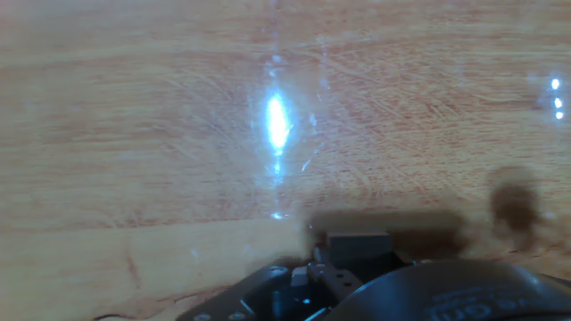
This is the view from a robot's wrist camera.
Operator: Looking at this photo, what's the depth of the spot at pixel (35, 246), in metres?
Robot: 0.247 metres
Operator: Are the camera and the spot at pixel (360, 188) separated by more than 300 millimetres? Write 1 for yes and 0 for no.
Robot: 0
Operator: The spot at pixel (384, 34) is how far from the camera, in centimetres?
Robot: 24.4 centimetres
